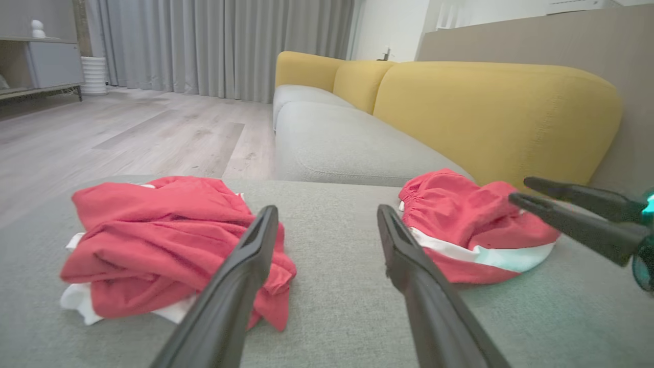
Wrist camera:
Prompt: At what distance from the camera does the point at (194, 33) appear?
[A] 2.94 m [B] 1.62 m [C] 0.89 m
Response: [A]

Prompt: dist the point at (194, 33) to the point at (490, 227)?
[A] 3.78 m [B] 2.31 m
Response: [A]

Prompt: What's the depth to the point at (452, 22)?
[A] 1.62 m [B] 3.19 m [C] 0.83 m
Response: [A]

Prompt: does the point at (406, 251) exceed 0.1 m in distance from the camera
[A] Yes [B] No
Response: [B]

Prompt: The point at (211, 126): less than 0.9 m from camera?
[A] No [B] Yes
Response: [A]

Prompt: How far apart, point to point, are the point at (363, 52) and the point at (211, 126)?
[A] 1.87 m [B] 8.36 m [C] 3.95 m [D] 17.69 m
Response: [A]

Prompt: Along the viewing direction, how far away is the point at (371, 102)?
[A] 1.68 m [B] 0.96 m [C] 2.92 m [D] 5.09 m
Response: [A]

